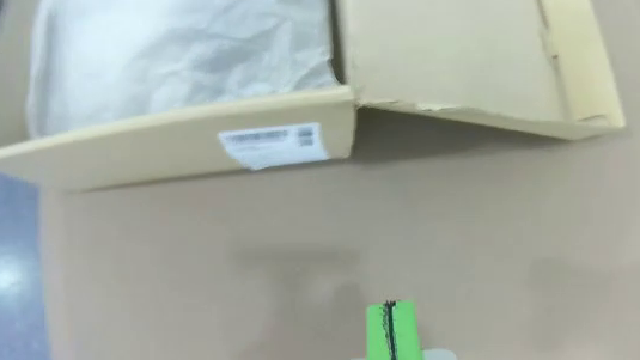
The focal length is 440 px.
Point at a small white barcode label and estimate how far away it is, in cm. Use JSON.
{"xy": [270, 146], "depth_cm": 22.9}
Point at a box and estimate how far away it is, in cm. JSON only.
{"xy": [468, 20], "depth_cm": 24.1}
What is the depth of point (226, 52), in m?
0.23
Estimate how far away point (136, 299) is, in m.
0.28
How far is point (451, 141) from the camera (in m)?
0.31
